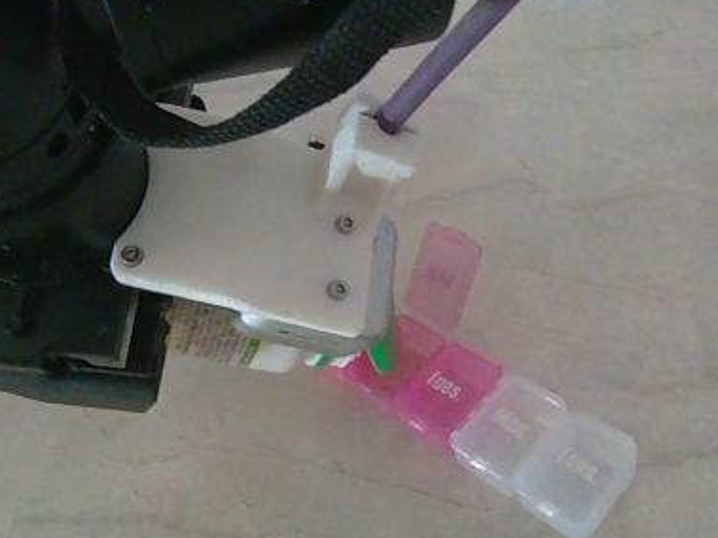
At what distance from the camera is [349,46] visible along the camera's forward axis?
136 mm

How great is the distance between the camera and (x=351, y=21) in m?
0.133

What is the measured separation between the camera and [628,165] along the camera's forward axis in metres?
0.378

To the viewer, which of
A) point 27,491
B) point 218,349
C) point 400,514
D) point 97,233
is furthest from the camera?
point 27,491

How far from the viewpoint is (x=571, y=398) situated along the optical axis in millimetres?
293

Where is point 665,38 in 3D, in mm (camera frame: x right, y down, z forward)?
(181, -135, 444)

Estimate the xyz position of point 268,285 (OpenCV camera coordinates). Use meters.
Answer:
(-0.024, 0.005, 0.202)

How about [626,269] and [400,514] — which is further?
[626,269]

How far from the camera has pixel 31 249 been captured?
7.23 inches

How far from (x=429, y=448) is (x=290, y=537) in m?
0.064

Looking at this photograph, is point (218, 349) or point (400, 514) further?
point (400, 514)

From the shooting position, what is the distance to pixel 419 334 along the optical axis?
0.304m

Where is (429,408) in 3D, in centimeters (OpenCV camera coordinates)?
(2.7, 5.3, 27.9)

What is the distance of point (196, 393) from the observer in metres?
0.338

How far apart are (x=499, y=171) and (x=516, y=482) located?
187mm

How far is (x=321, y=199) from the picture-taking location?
213mm

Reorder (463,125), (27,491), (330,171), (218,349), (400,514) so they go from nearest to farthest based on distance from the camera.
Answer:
(330,171)
(218,349)
(400,514)
(27,491)
(463,125)

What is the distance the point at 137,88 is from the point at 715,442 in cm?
23.5

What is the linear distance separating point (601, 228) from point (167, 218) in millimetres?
225

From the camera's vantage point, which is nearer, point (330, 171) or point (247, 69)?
point (247, 69)

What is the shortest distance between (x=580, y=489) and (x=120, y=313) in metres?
0.166

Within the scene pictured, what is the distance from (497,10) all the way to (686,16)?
350mm

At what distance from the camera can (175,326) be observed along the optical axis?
231 mm
